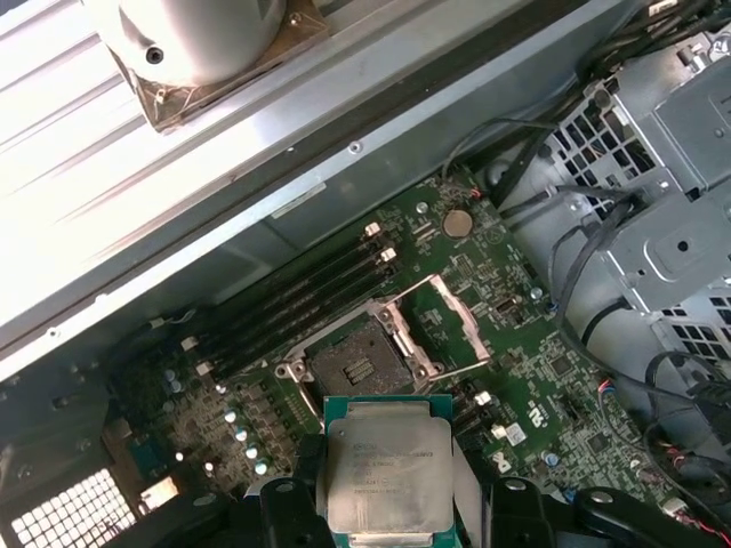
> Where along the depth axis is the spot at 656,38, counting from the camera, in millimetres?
Approx. 242mm.
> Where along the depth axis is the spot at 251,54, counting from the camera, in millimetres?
Approx. 342mm.
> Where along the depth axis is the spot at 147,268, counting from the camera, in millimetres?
Approx. 174mm.
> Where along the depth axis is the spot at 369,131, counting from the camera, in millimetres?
Approx. 177mm.
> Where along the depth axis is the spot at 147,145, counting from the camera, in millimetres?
Approx. 360mm.
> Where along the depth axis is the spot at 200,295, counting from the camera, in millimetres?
Approx. 297mm.
